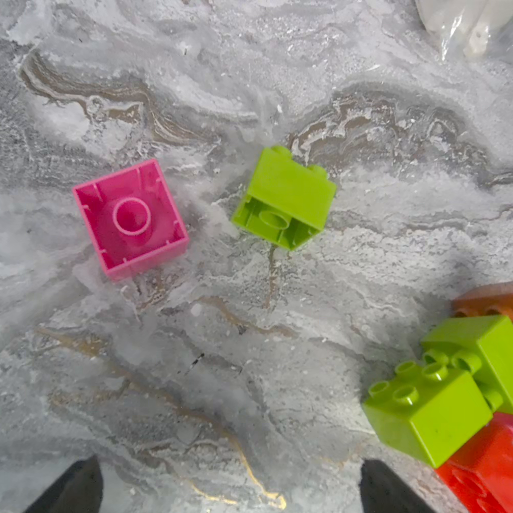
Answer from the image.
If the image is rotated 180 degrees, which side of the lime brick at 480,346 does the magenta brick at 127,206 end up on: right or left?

right

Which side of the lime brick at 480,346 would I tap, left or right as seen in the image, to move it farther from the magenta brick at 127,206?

left

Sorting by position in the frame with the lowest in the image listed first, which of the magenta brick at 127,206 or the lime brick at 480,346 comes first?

the lime brick

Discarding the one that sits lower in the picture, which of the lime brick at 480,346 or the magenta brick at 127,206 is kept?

the magenta brick

